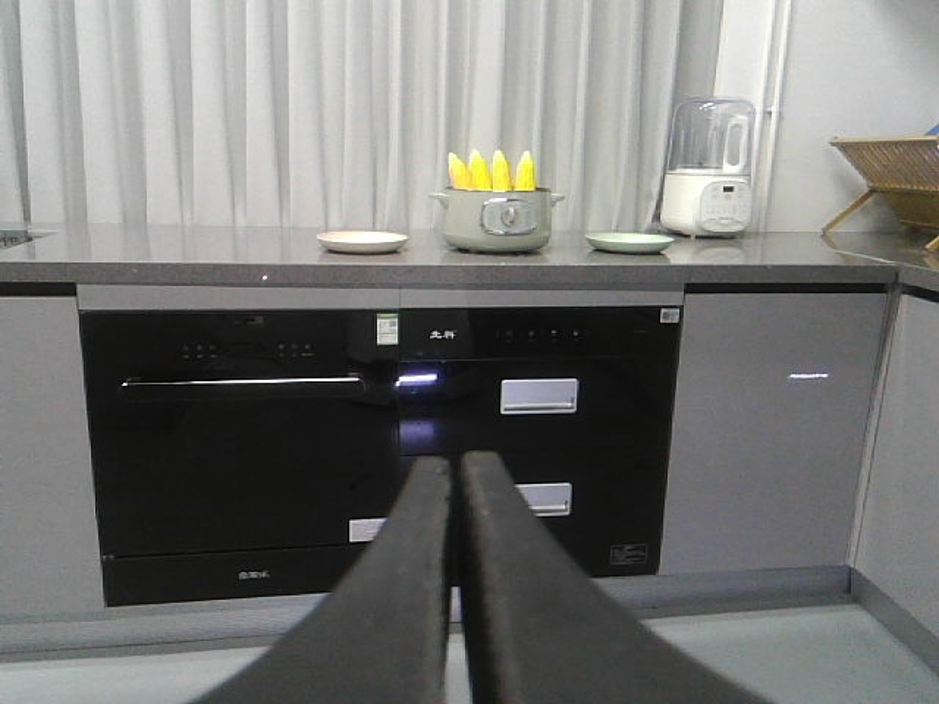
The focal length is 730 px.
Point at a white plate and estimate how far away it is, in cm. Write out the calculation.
Position in the image: (341, 241)
Edges: (320, 242), (405, 242)
Size in the image = 405 - 320 = 85 px
Actual size ≈ 17.7 cm
Distance from the camera = focal length * actual size / size in the image = 730 * 17.7 / 85 = 152.0 cm
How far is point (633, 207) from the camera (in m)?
2.100
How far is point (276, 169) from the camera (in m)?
1.942
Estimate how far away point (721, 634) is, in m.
1.617
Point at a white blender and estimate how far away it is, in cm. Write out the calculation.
Position in the image: (706, 191)
Edges: (668, 165), (750, 168)
Size in the image = sqrt((750 - 668)^2 + (168 - 165)^2) = 82 px
Actual size ≈ 21.2 cm
Distance from the camera = focal length * actual size / size in the image = 730 * 21.2 / 82 = 188.7 cm
